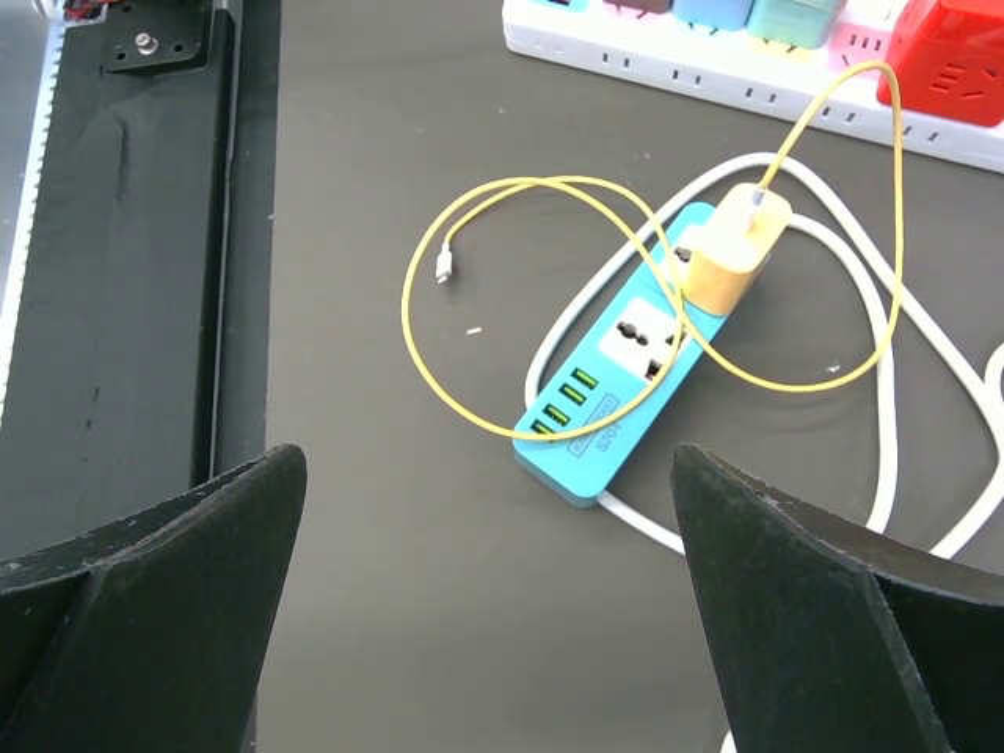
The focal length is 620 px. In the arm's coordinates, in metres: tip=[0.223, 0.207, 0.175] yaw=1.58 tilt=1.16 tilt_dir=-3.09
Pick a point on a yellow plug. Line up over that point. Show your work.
Yellow plug: pixel (730, 250)
Where the gripper would land: (518, 516)
Gap right in the picture ≈ 0.091 m
Gap up in the picture ≈ 0.101 m
Picture right, in the arm's axes = (cos(yaw), sin(yaw)) = (cos(1.58), sin(1.58)) = (-0.009, 1.000)
Picture up, in the arm's axes = (-sin(yaw), cos(yaw)) = (-1.000, -0.009)
Move = gap right × picture right + gap up × picture up = 0.091 × (-0.009, 1.000) + 0.101 × (-1.000, -0.009) = (-0.102, 0.090) m
Goal = tip + move = (0.223, 0.207) + (-0.102, 0.090) = (0.121, 0.297) m
Length of the move = √((-0.102)² + 0.090²) = 0.136 m
Already lined up (within 0.02 m)? 0.136 ≥ 0.02, so no
